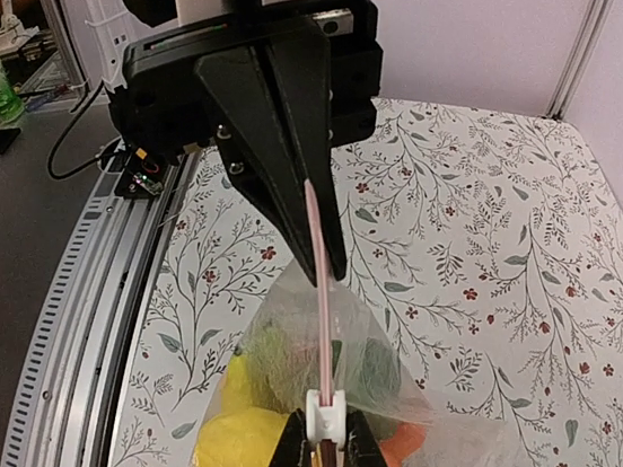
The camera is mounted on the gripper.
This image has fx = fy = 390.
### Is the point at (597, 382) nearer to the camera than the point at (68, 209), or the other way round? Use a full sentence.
For the point at (68, 209) versus the point at (597, 382), closer to the camera is the point at (597, 382).

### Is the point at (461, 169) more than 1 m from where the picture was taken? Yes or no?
No.

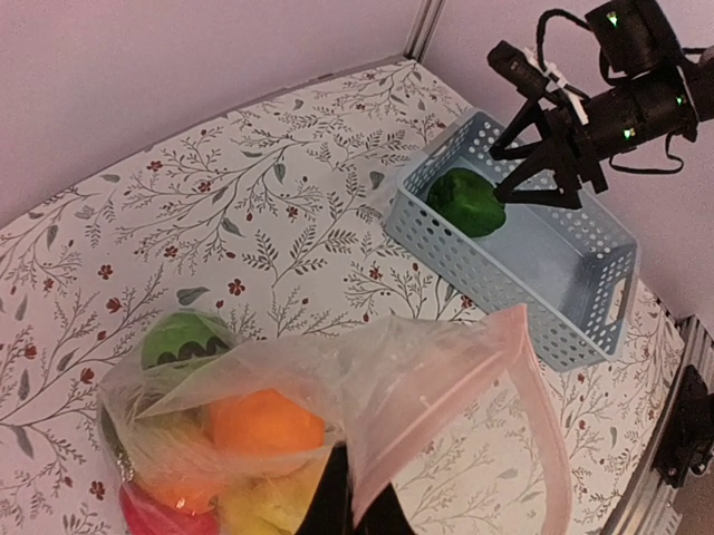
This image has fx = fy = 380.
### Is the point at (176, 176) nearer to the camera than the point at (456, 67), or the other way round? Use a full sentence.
For the point at (456, 67) versus the point at (176, 176), closer to the camera is the point at (176, 176).

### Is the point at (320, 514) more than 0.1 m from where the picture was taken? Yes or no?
No.

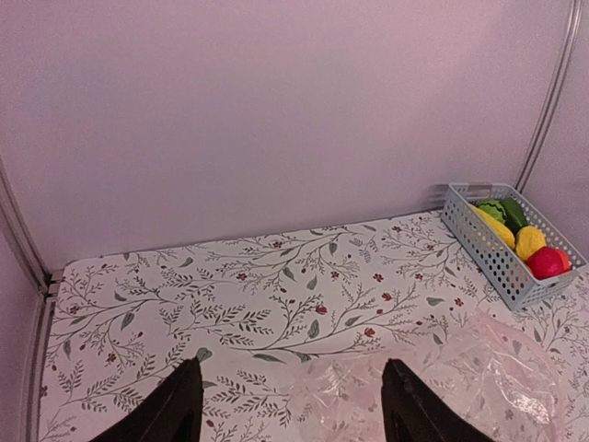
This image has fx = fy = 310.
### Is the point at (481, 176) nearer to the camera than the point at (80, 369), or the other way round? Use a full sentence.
For the point at (80, 369) versus the point at (481, 176), closer to the camera is the point at (80, 369).

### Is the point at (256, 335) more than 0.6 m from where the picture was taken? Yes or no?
No.

